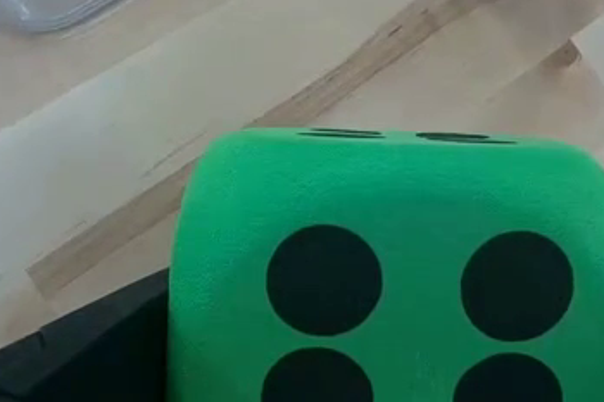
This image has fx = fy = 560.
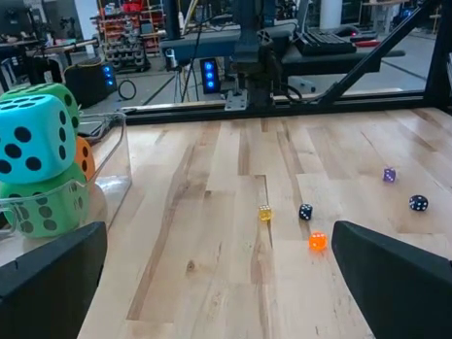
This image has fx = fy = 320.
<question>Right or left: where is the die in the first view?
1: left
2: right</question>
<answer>2</answer>
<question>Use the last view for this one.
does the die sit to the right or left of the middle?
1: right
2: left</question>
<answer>2</answer>
